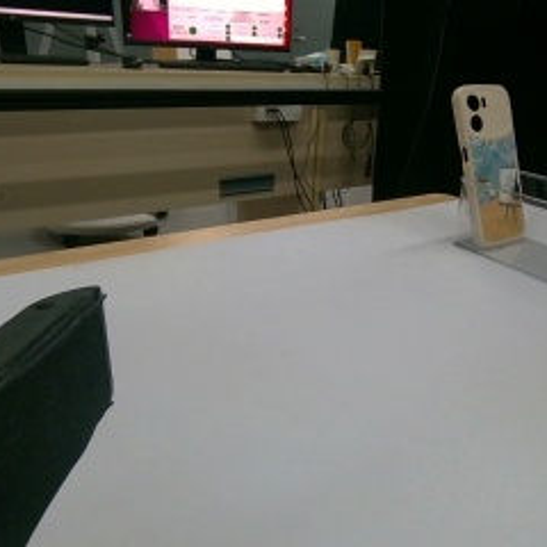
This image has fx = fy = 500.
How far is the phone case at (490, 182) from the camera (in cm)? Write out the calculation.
Actual span ~ 16.6 cm
Endpoints: (479, 86), (498, 244)
Span in pixels = sqrt((498 - 479)**2 + (244 - 86)**2) = 159 px
Distance from the camera = focal length * actual span / span in pixels = 500 * 16.6 / 159 = 52.2 cm
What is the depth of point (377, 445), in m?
0.254
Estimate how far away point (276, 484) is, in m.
0.228
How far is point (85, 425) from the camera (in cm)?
8.1
